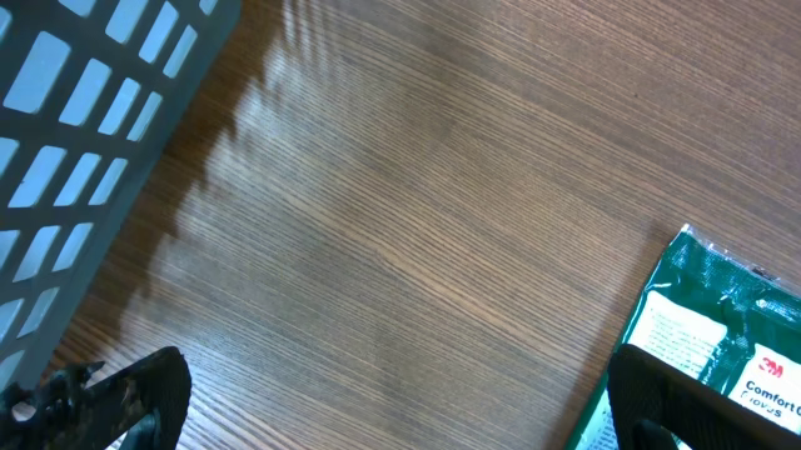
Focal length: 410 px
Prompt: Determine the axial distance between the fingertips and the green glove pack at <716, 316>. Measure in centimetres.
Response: 12.8 centimetres

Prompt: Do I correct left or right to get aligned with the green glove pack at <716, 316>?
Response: Right

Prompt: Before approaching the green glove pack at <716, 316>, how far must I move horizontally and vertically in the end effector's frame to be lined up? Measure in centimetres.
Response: Right 19.5 centimetres; down 8.7 centimetres

